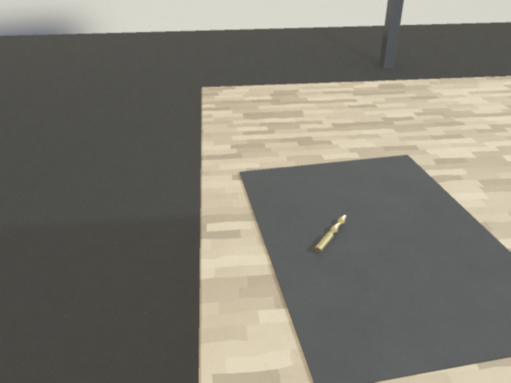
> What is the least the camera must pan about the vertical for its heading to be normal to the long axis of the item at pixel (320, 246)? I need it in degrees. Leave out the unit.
58
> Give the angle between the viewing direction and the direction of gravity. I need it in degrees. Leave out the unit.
59
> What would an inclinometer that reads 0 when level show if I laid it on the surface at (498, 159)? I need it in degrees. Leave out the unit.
0
